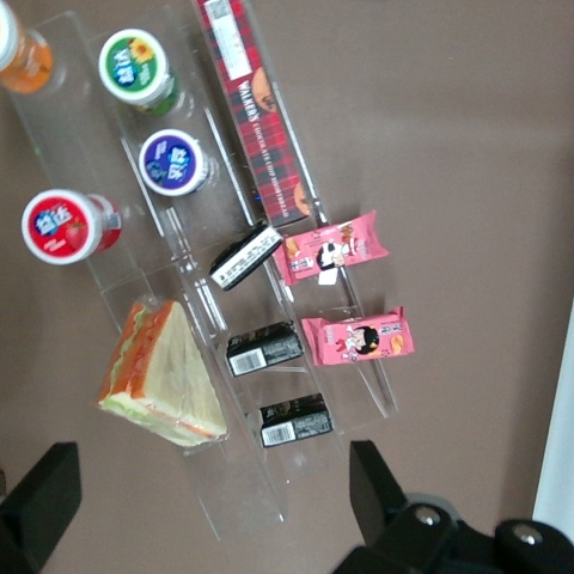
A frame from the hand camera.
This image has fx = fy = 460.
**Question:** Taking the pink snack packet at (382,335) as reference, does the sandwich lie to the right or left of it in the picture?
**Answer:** left

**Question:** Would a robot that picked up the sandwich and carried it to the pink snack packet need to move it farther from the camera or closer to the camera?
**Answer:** farther

